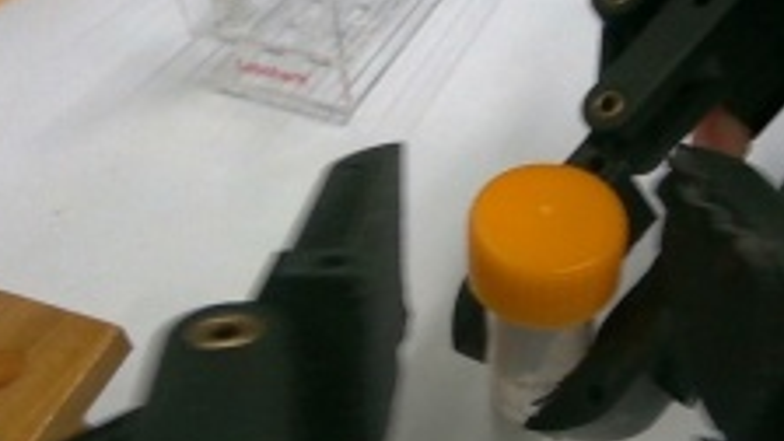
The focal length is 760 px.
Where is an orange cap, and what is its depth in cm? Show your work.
Position in the image: (551, 225)
Endpoints: (549, 166), (549, 327)
Size in pixels = 327 - 166 = 161 px
True size ≈ 2.2 cm
Distance = focal length · true size / size in pixels = 760 · 2.2 / 161 = 10.4 cm
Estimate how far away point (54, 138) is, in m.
0.343
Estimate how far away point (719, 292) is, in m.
0.079
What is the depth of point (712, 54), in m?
0.132
